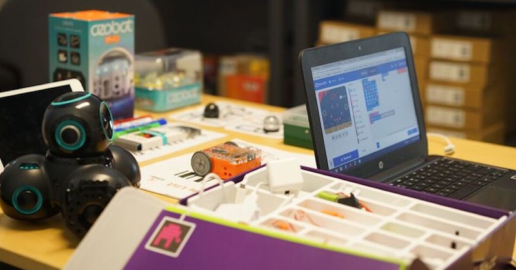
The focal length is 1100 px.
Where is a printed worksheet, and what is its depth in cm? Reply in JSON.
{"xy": [190, 182], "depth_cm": 160.1}
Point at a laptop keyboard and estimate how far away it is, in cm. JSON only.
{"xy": [449, 178], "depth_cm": 164.6}
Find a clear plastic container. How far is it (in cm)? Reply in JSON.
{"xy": [168, 79], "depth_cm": 207.5}
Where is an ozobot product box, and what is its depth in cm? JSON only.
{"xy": [96, 54], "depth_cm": 184.6}
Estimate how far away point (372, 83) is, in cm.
163.7
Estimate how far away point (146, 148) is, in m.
1.767
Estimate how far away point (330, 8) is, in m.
2.887
